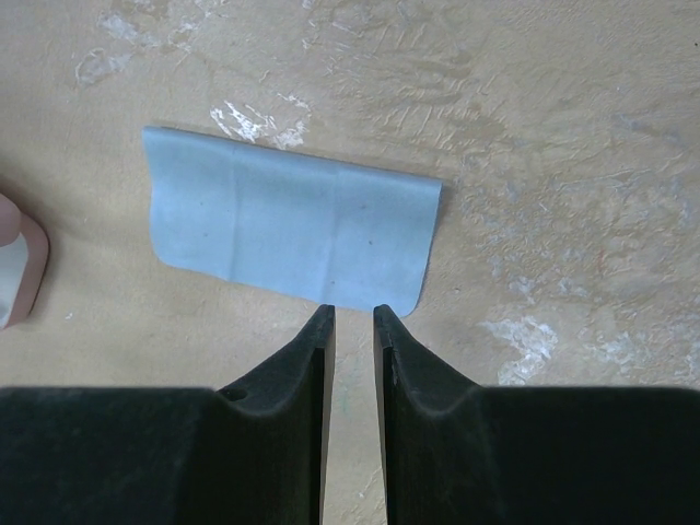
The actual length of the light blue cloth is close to 14 cm.
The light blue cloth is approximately 7 cm in width.
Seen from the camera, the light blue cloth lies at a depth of 19 cm.
